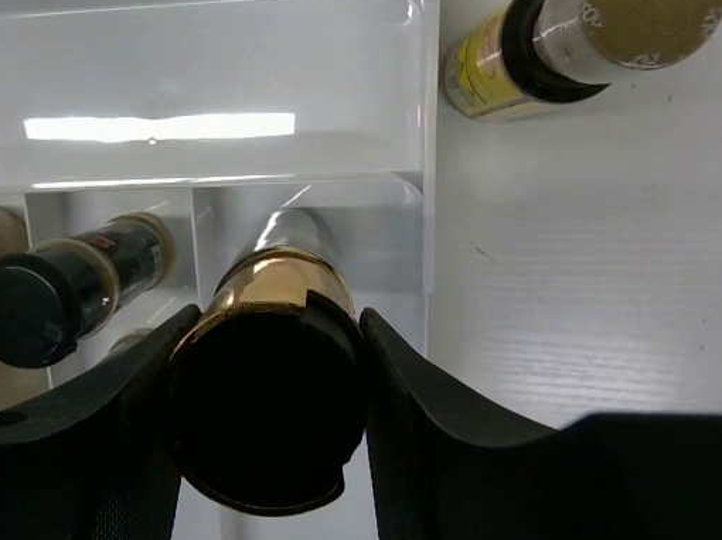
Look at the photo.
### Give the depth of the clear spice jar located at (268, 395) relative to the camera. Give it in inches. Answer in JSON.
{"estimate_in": 4.2}

